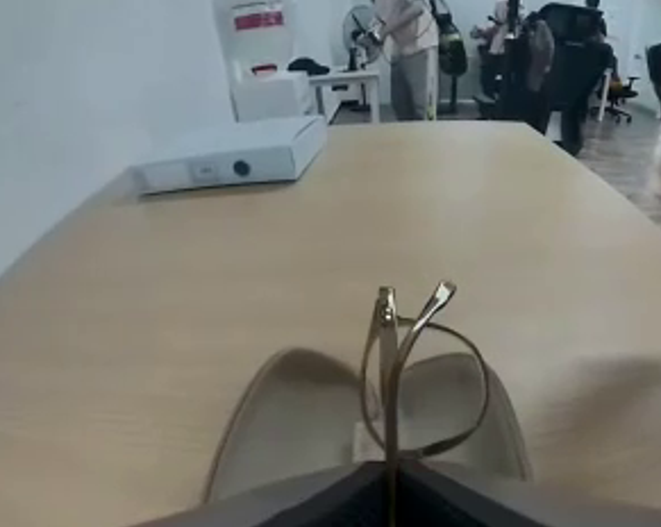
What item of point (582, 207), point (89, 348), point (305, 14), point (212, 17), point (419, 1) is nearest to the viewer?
point (89, 348)

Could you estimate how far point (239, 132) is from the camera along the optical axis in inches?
24.71

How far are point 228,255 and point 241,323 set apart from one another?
0.12 metres

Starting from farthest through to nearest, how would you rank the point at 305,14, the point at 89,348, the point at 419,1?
the point at 305,14 > the point at 419,1 > the point at 89,348

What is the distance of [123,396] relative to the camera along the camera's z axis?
25.1cm

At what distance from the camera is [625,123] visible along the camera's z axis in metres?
3.30

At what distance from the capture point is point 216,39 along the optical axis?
1.25 m

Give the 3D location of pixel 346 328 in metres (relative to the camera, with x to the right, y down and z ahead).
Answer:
(0.013, 0.053, 0.278)

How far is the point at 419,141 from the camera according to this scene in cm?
66.1

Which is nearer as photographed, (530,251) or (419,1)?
(530,251)

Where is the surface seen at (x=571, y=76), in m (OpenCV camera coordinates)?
(0.990, -0.824, 1.149)

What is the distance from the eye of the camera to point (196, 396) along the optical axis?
0.796 feet

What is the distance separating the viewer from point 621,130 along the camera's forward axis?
307.1 centimetres

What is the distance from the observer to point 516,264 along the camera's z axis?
0.31 metres

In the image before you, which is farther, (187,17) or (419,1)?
(419,1)

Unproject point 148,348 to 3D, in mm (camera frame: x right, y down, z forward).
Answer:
(-165, 74, 292)

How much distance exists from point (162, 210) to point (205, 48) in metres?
0.96

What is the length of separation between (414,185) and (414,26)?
2.26m

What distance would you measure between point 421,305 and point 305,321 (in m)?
0.10

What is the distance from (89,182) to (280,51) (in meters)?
1.00

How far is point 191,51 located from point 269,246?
1.07 meters

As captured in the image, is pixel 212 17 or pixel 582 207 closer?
pixel 582 207

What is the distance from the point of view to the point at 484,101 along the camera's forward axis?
1.63m
